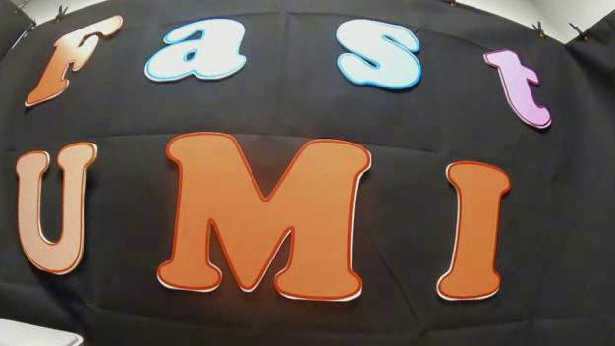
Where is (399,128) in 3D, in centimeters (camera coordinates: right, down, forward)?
(22.7, -13.3, 76.2)

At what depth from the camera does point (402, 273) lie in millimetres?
645

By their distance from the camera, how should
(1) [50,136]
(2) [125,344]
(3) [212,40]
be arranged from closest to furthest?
(2) [125,344] → (1) [50,136] → (3) [212,40]

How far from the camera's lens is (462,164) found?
0.749 metres

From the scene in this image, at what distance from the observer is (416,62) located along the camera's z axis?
0.889 meters

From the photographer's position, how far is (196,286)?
0.571 m

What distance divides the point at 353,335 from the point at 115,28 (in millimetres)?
1233

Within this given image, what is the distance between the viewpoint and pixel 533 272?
2.315 ft

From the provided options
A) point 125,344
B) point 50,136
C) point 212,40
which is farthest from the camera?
point 212,40

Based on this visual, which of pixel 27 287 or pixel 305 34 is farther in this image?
pixel 305 34

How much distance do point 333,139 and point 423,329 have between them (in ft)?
1.781

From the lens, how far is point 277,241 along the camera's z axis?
61.9cm

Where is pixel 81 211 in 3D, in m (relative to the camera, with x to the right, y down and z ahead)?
(-0.506, 0.072, 0.574)

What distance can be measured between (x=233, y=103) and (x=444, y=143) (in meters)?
0.532

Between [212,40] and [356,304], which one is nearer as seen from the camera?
[356,304]

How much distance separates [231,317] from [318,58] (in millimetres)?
750

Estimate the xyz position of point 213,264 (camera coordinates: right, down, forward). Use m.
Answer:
(-0.191, 0.207, 0.594)

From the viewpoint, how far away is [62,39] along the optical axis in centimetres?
78.9

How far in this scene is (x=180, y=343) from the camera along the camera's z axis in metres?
0.540

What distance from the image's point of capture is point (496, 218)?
0.723 metres

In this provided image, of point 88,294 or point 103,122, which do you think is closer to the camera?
point 88,294

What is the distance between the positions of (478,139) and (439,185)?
23.4 cm

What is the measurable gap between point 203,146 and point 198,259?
0.877ft
